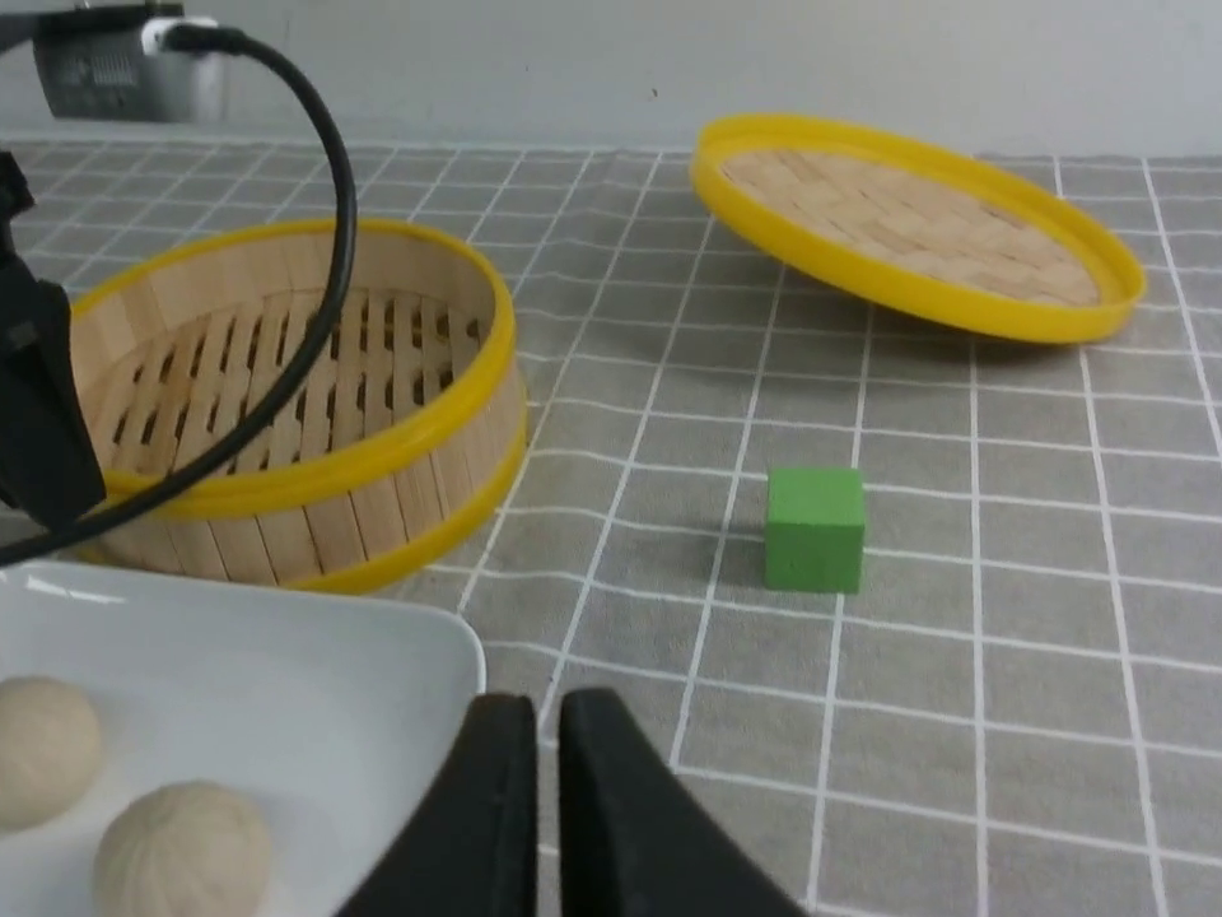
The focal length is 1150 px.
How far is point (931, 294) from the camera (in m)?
0.485
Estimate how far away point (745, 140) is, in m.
0.650
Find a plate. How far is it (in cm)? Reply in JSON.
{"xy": [898, 218], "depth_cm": 61.0}
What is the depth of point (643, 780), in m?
0.094
